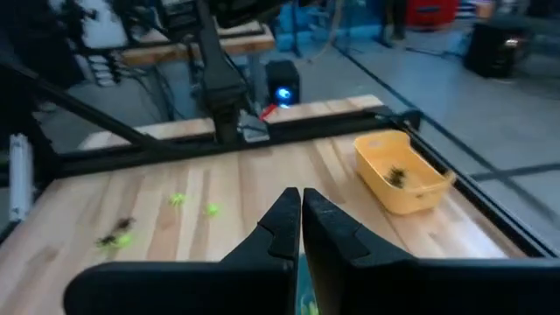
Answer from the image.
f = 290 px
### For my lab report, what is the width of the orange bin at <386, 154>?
About 16.2 cm.

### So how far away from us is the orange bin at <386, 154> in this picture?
About 52.5 cm.

